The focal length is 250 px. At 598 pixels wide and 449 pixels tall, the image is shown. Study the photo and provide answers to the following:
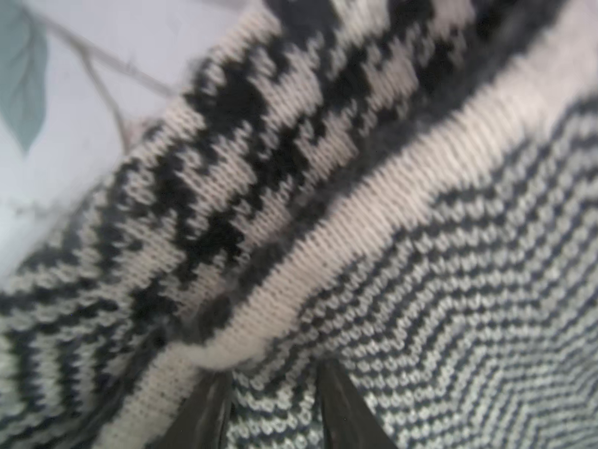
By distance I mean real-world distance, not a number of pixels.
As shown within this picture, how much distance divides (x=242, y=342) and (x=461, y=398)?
0.094 metres

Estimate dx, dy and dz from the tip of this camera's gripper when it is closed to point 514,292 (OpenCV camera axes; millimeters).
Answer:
(84, -27, 0)

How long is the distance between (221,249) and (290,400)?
0.055 meters

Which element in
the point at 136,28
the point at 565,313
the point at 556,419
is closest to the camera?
the point at 136,28

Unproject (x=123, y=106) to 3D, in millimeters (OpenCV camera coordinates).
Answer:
(-54, -34, 72)

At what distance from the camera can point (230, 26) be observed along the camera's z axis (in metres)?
0.073

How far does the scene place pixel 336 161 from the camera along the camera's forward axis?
8.2 cm

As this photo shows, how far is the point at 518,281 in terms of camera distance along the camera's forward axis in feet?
0.309

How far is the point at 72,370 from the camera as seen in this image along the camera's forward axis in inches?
3.10

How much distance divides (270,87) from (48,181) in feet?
0.240

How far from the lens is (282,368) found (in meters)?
0.088

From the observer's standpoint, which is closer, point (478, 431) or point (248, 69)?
point (248, 69)

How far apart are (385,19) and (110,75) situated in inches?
3.27

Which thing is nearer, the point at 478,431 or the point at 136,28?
the point at 136,28

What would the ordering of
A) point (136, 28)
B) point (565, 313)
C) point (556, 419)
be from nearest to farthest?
point (136, 28)
point (565, 313)
point (556, 419)

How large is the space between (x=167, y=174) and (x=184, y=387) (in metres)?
0.066

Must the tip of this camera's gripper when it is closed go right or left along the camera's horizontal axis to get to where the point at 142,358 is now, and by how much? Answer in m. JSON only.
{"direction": "left", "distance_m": 0.046}

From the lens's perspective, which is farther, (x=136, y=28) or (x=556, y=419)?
(x=556, y=419)

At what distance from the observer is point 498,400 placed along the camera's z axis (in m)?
0.112

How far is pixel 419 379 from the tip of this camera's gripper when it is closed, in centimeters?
5.4

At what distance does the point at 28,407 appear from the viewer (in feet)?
0.252

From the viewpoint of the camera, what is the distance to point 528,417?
0.387ft

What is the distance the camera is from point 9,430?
3.01 inches

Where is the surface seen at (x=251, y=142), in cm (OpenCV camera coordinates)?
(-1.5, -2.3, 7.6)

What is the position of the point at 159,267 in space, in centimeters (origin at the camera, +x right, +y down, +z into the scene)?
(-4.5, 1.3, 7.8)

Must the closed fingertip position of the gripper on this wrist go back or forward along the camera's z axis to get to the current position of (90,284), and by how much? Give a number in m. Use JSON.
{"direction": "back", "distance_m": 0.021}

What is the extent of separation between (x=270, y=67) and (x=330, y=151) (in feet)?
0.097
